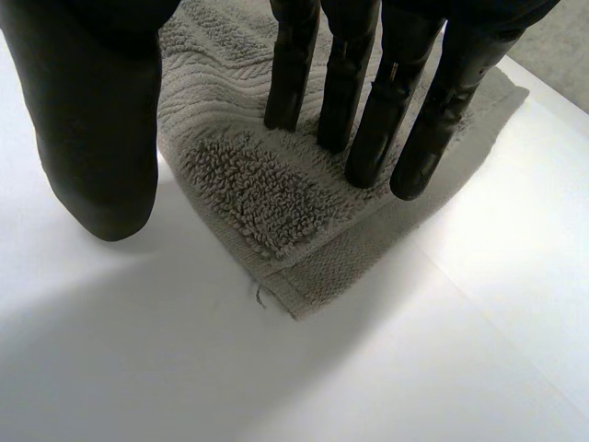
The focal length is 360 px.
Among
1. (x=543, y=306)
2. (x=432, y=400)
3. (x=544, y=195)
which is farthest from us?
(x=544, y=195)

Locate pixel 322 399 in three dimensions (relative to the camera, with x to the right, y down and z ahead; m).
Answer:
(0.009, 0.051, 0.102)

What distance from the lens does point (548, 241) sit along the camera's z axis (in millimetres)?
202

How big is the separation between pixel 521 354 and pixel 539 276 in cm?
5.6

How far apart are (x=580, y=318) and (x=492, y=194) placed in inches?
2.91

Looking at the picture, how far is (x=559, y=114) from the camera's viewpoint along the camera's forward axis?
432mm

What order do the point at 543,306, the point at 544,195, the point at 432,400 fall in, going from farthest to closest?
the point at 544,195 > the point at 543,306 > the point at 432,400

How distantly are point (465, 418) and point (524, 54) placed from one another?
2.004 ft

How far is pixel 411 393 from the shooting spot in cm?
11.3

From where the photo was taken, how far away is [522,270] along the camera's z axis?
176 millimetres

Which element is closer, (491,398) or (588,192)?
(491,398)

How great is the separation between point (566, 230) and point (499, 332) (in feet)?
0.393

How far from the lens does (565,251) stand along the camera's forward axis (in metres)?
0.204

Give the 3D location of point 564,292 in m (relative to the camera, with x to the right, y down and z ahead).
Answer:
(0.137, 0.037, 0.180)

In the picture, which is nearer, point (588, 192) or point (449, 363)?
point (449, 363)

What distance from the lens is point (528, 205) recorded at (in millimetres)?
217

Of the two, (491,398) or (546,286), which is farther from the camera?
(546,286)

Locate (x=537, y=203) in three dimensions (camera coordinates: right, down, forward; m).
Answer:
(0.153, -0.009, 0.223)

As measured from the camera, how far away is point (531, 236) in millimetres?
197

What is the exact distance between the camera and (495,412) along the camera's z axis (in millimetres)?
120

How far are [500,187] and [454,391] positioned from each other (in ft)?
0.466

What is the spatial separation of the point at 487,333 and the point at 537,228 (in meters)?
0.098

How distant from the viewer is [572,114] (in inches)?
18.32
